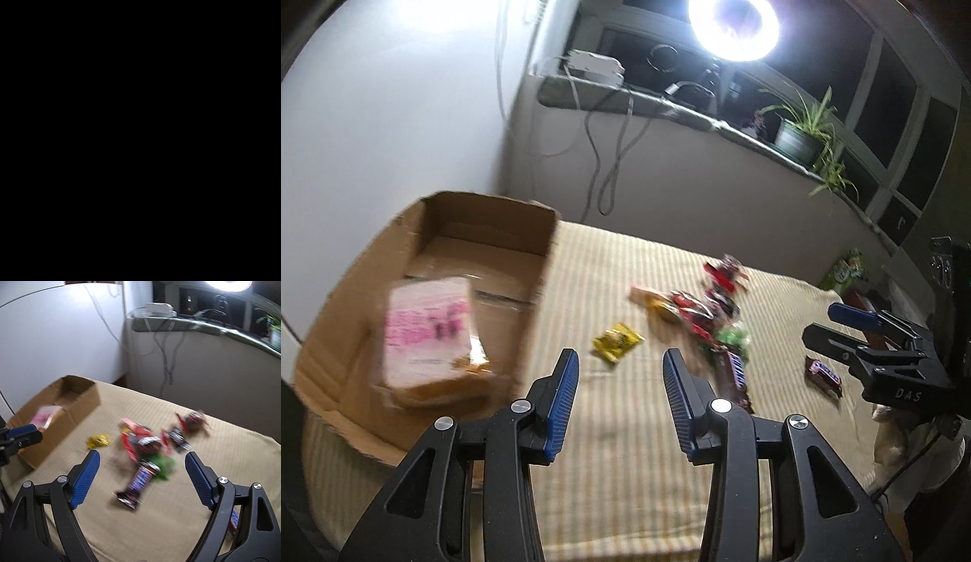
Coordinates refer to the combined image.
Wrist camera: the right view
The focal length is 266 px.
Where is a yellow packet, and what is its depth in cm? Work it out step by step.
Pixel: (617, 341)
Endpoints: (605, 331), (626, 355)
Size in pixels = √((626 - 605)² + (355 - 331)²) = 32 px
Real size ≈ 2.9 cm
Depth = focal length · real size / size in pixels = 266 · 2.9 / 32 = 24.1 cm
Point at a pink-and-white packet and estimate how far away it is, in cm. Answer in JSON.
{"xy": [428, 338], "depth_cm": 14.6}
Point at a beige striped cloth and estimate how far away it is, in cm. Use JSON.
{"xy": [608, 453], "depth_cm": 16.8}
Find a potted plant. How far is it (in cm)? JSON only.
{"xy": [805, 130], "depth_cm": 52.5}
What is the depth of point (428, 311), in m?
0.162
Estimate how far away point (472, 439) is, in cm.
6.2
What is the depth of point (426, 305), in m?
0.165
